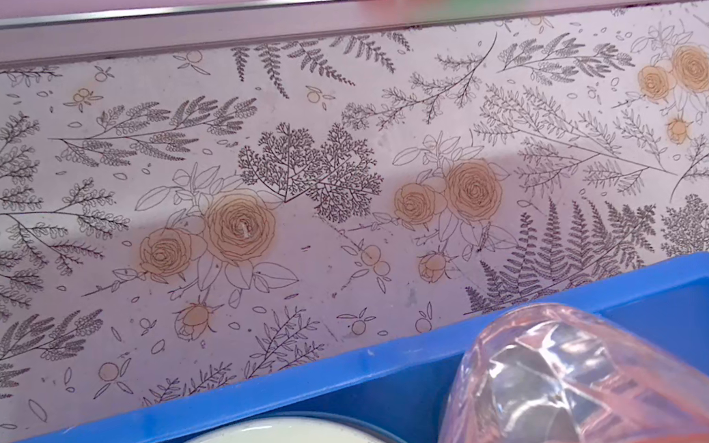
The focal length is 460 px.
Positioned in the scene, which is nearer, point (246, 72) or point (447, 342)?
point (447, 342)

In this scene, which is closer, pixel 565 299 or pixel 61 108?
pixel 565 299

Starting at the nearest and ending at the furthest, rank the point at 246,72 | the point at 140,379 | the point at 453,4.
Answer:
the point at 140,379, the point at 246,72, the point at 453,4

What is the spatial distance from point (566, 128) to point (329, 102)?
16.7 centimetres

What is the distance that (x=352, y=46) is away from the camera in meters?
0.324

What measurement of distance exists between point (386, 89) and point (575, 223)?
15.4 centimetres

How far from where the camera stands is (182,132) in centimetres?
30.1

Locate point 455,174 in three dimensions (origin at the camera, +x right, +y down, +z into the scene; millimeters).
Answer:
(68, -28, 304)

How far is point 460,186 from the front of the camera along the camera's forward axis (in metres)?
0.302

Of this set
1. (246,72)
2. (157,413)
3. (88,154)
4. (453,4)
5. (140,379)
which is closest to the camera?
(157,413)

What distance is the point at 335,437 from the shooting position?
0.206 meters

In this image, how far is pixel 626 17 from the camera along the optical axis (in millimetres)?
348

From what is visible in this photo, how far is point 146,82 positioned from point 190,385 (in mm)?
170

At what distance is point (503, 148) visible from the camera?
1.021 feet

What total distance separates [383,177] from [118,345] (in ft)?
0.565

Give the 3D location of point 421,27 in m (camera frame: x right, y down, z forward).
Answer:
(0.049, -0.125, 0.333)

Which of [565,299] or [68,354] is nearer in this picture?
[565,299]

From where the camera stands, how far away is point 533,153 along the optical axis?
1.022 feet

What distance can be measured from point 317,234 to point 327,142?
0.057 meters

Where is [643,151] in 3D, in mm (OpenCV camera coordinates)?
(215, -49, 318)

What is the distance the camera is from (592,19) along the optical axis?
34.6 cm

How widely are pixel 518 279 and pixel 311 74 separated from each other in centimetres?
18.3

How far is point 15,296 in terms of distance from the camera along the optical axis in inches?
10.64
